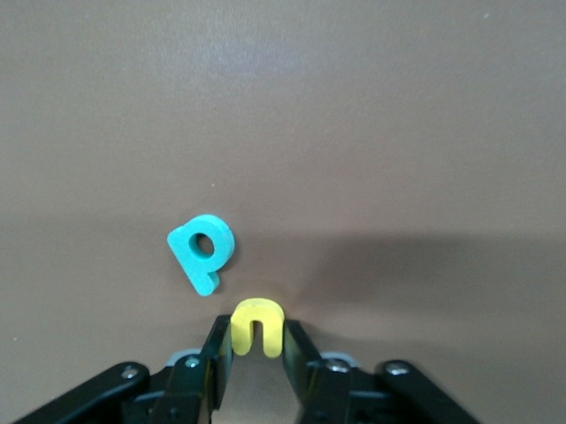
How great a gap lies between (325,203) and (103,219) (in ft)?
0.33

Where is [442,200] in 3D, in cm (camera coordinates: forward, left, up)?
(13.7, -6.3, 0.5)

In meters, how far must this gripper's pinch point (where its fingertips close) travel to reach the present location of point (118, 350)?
0.07

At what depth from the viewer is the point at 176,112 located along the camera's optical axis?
0.14m

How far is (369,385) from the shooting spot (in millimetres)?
105

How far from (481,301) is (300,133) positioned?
103 millimetres

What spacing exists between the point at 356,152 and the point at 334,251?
0.04 meters

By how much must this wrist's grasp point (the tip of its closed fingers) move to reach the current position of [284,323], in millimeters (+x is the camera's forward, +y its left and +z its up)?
(-14, -10, 11)

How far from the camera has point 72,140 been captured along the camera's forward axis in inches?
5.96

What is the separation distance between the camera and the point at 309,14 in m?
0.13

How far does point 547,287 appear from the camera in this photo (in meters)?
0.14

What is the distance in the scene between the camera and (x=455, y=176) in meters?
0.14

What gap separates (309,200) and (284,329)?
5.7 centimetres

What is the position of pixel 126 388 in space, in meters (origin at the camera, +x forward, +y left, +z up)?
(0.102, 0.047, -0.053)

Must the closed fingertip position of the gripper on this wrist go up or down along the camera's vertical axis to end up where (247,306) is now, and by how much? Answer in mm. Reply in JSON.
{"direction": "up", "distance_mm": 20}

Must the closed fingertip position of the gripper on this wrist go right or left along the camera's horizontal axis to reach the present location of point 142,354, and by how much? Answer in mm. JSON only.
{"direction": "left", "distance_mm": 58}

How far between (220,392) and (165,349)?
4.5 centimetres

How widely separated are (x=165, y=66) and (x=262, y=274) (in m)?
0.10

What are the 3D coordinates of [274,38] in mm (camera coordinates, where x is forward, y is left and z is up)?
(135, 4, 69)

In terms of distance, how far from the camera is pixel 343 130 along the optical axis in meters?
0.14

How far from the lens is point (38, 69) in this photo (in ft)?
0.49

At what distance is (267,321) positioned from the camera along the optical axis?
0.476 ft
